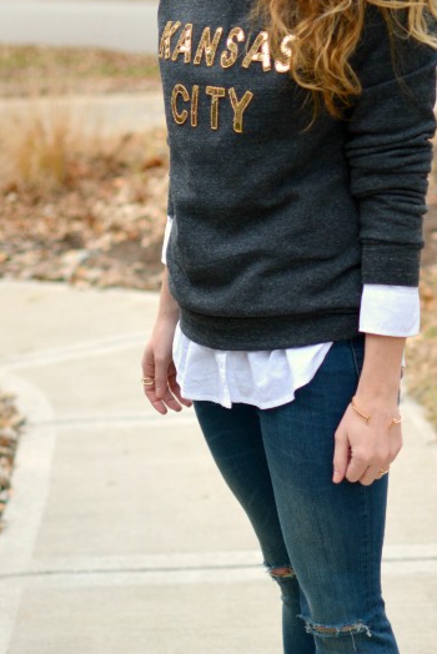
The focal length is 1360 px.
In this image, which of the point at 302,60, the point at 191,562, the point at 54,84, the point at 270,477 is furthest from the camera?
the point at 54,84

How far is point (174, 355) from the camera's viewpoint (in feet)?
7.96

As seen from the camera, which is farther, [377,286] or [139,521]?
[139,521]

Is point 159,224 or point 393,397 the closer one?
point 393,397

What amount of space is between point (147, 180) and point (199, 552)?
192 inches

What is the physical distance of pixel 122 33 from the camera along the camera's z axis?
21.4 meters

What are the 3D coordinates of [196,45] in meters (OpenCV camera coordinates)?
(-0.03, -0.43, 2.12)

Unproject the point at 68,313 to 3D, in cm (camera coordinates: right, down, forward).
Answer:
(-76, -6, 690)

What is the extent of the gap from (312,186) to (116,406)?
3527 millimetres

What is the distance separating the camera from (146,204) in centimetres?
834

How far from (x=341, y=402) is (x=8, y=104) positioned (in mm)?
8576

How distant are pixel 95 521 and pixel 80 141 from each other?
200 inches

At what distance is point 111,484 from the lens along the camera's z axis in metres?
4.74

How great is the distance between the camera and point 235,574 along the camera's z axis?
4.04 meters

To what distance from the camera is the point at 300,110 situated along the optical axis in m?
2.04

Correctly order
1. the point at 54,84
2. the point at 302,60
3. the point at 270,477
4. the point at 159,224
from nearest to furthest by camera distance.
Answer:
the point at 302,60 < the point at 270,477 < the point at 159,224 < the point at 54,84

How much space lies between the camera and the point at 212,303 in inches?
86.0

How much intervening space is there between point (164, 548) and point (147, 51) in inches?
601

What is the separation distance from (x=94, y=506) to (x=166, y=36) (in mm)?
2609

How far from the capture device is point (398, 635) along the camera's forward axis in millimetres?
3597

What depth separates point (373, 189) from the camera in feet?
6.76

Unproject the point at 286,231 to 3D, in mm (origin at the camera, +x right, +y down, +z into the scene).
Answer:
(104, -146, 2094)
